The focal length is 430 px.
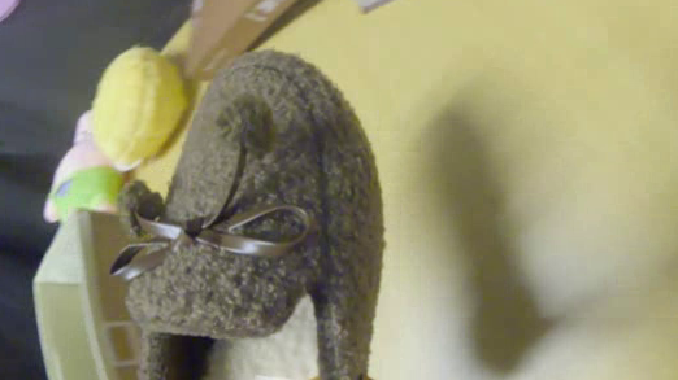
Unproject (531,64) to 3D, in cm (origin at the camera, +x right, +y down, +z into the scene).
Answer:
(14.5, -11.2, 28.8)

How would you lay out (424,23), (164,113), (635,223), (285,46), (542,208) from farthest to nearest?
(164,113), (285,46), (424,23), (542,208), (635,223)

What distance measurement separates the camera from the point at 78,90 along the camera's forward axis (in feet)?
2.89

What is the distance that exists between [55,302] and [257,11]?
1.476 ft

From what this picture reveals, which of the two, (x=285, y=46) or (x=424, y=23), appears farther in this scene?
(x=285, y=46)

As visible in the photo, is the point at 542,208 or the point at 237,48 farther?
the point at 237,48

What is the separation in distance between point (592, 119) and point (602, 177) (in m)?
0.05

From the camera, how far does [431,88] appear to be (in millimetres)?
337

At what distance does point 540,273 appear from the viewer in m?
0.26

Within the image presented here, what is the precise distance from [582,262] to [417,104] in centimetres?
19.2

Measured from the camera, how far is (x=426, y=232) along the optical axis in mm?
314

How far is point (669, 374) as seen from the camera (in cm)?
18.2

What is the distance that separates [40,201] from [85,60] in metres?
0.43

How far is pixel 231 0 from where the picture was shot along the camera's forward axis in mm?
458

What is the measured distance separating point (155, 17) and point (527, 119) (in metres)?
0.83

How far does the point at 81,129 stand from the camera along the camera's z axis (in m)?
0.69

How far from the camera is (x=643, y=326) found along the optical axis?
0.20 meters

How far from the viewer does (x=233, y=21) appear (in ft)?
1.46

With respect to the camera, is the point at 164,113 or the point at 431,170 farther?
the point at 164,113

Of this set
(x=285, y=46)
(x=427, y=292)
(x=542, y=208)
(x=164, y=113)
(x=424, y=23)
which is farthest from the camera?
(x=164, y=113)

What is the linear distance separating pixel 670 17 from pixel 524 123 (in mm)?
163

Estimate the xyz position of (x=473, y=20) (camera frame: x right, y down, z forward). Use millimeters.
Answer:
(113, -169, 325)

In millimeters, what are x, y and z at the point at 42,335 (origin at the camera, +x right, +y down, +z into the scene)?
(-343, 182, 375)
